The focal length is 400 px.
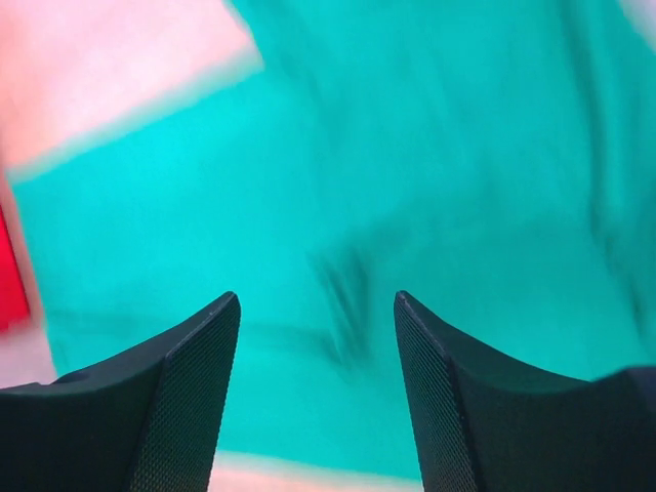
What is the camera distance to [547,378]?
71 millimetres

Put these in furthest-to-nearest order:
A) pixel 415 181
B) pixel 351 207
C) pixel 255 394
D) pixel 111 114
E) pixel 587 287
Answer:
pixel 111 114 → pixel 255 394 → pixel 351 207 → pixel 415 181 → pixel 587 287

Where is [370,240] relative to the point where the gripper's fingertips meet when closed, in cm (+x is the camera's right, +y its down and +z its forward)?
(3.3, -2.5, 12.6)

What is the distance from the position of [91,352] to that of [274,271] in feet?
0.895

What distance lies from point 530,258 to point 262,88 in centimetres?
21.9

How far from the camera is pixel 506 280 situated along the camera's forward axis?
0.240 m

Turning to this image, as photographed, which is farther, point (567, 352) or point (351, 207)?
point (351, 207)

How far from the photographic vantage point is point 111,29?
364 mm

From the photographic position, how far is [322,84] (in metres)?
0.278

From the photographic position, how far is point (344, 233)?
0.284 metres

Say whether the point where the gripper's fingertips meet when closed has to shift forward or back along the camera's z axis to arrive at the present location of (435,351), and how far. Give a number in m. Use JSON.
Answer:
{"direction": "back", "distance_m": 0.055}

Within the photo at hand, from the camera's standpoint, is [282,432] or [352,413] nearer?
[352,413]

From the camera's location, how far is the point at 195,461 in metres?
0.103

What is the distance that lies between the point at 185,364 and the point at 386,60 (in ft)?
0.747

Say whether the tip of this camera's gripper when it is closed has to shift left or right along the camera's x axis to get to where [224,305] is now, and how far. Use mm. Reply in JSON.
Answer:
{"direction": "left", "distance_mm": 29}

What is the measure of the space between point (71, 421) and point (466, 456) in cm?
6.5

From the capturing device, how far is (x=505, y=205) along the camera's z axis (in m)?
0.234

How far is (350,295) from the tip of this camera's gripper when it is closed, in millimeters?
141

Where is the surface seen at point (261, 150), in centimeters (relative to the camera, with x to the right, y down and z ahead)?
(-5.3, -7.5, 30.6)

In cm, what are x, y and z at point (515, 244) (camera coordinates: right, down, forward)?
(10.8, -0.2, 23.5)

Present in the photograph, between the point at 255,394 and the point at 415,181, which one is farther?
the point at 255,394

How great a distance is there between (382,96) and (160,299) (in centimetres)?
27.2

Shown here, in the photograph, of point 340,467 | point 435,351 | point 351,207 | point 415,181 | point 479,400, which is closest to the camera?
point 479,400

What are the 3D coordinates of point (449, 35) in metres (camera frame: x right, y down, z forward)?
(0.070, -0.126, 0.237)

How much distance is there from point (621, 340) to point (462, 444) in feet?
0.641

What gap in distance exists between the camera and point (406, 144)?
0.256 metres

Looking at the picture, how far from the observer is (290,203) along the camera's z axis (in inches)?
11.82
